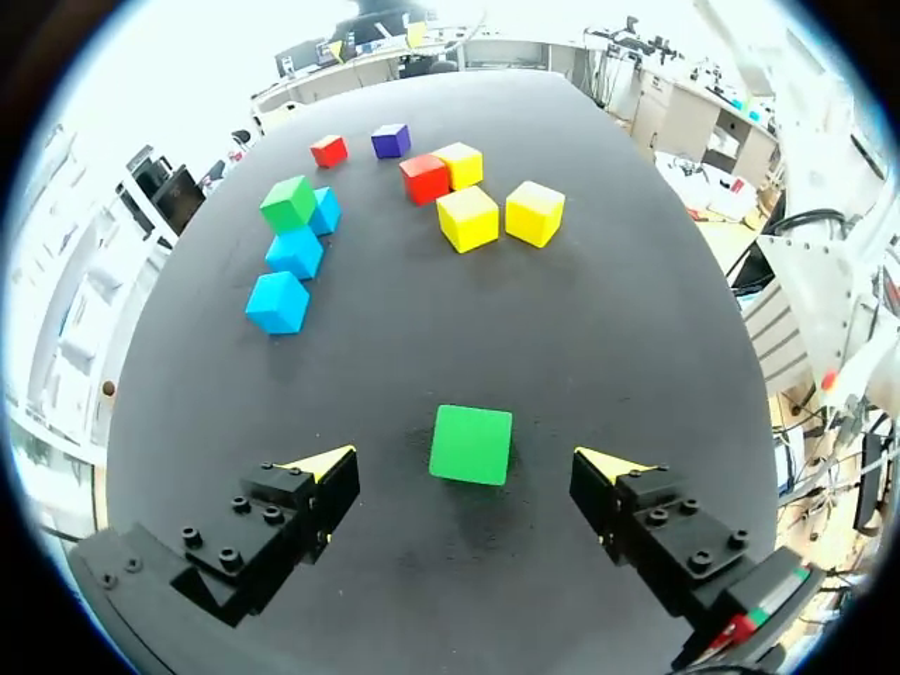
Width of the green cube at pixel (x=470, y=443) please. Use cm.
3.1 cm.
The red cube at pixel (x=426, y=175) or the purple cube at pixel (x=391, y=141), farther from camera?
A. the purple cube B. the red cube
A
